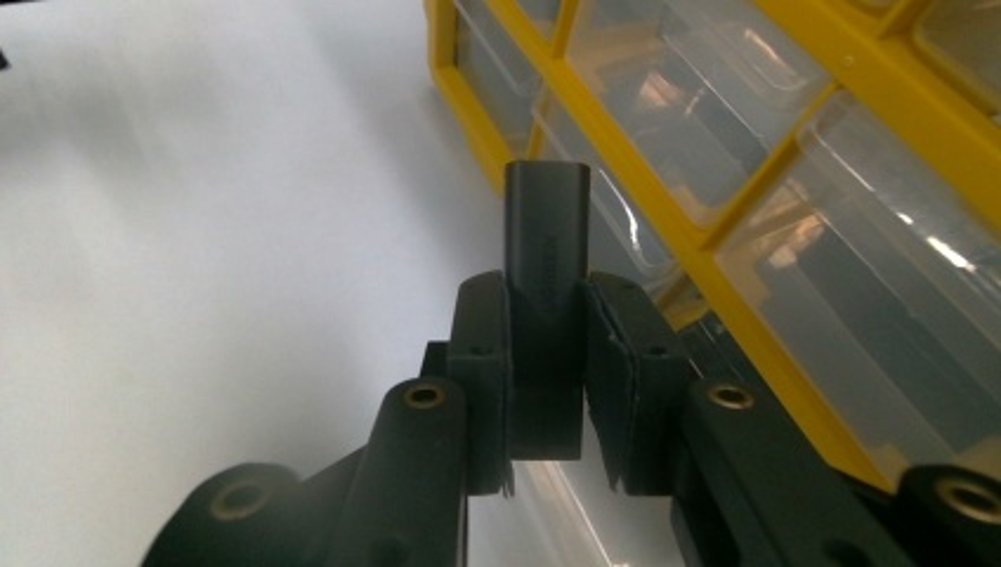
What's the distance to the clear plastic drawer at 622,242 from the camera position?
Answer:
Approximately 23.7 cm
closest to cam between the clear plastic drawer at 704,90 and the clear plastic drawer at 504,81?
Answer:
The clear plastic drawer at 704,90
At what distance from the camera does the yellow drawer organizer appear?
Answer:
Approximately 15.3 cm
